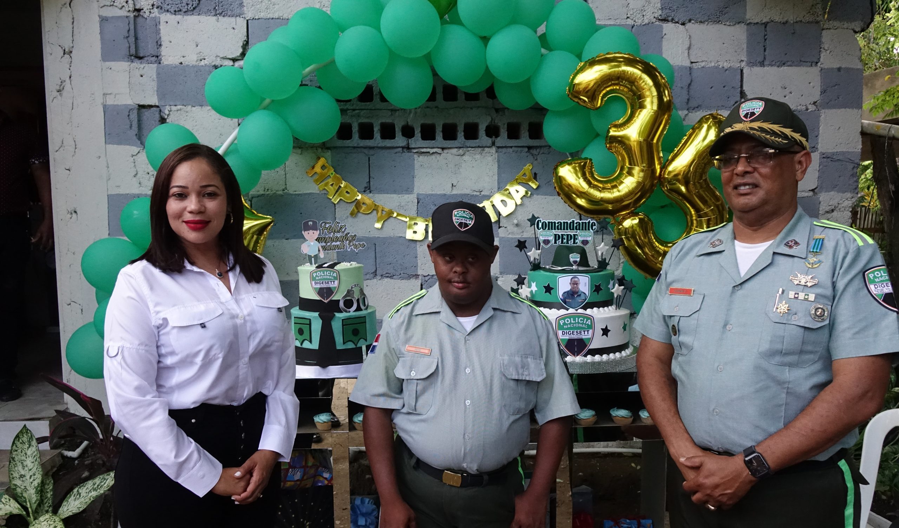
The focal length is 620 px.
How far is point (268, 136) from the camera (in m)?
3.088
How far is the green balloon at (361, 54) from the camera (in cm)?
294.7
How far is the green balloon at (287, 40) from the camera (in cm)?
301.6
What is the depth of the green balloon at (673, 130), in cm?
331.4
